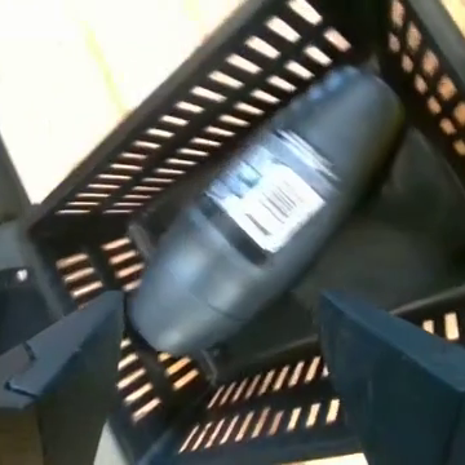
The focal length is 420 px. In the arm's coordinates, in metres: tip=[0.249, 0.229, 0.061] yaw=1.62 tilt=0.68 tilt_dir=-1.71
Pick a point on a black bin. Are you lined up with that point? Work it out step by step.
Black bin: pixel (260, 417)
Where the gripper would land if lowered vertically: (280, 271)
Gap right in the picture ≈ -0.005 m
Gap up in the picture ≈ -0.056 m
Picture right, in the arm's axes = (cos(yaw), sin(yaw)) = (cos(1.62), sin(1.62)) = (-0.049, 0.999)
Picture up, in the arm's axes = (-sin(yaw), cos(yaw)) = (-0.999, -0.049)
Move = gap right · picture right + gap up · picture up = -0.005 · (-0.049, 0.999) + (-0.056) · (-0.999, -0.049) = (0.056, -0.002) m
Target = tip + move = (0.249, 0.229) + (0.056, -0.002) = (0.305, 0.227) m
Length of the move = √(0.056² + (-0.002)²) = 0.056 m
Lined up (within 0.02 m)? 0.056 ≥ 0.02, so no
